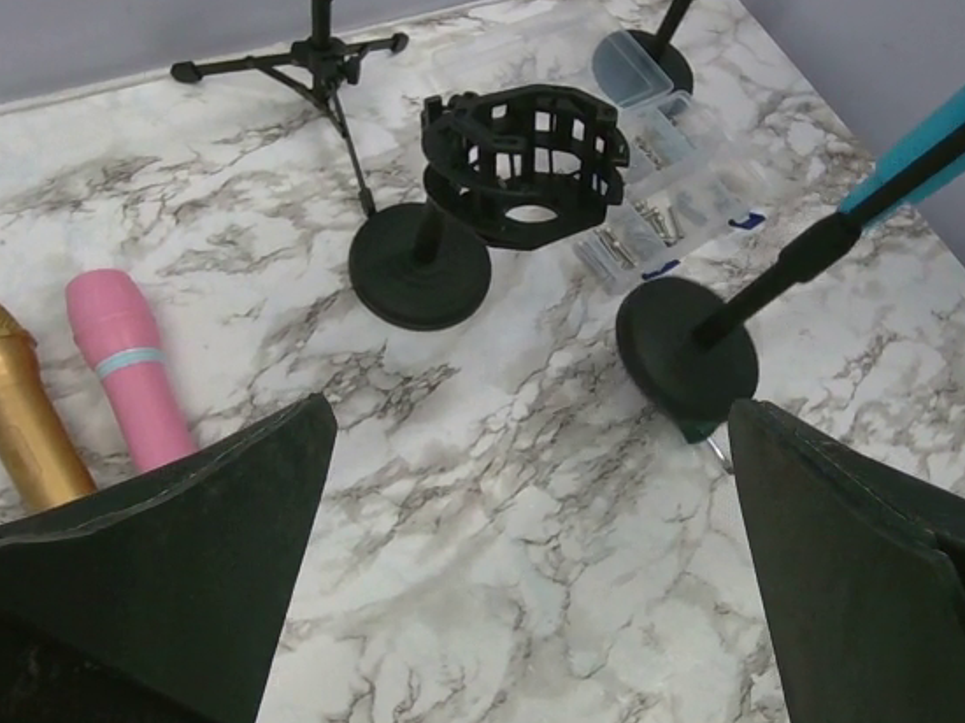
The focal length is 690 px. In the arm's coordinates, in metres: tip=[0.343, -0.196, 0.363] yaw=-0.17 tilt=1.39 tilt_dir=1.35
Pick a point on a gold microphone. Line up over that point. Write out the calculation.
Gold microphone: pixel (39, 455)
Going straight down, the gripper lands at: (397, 612)
Gap right in the picture ≈ -0.211 m
Gap up in the picture ≈ 0.069 m
Picture right, in the arm's axes = (cos(yaw), sin(yaw)) = (cos(-0.17), sin(-0.17)) = (0.986, -0.169)
Picture up, in the arm's axes = (-sin(yaw), cos(yaw)) = (0.169, 0.986)
Move = gap right × picture right + gap up × picture up = -0.211 × (0.986, -0.169) + 0.069 × (0.169, 0.986) = (-0.196, 0.104) m
New position = tip + move = (0.343, -0.196) + (-0.196, 0.104) = (0.147, -0.092) m
Length of the move = √((-0.196)² + 0.104²) = 0.222 m
Lined up before moving (within 0.02 m)? 0.222 ≥ 0.02, so no
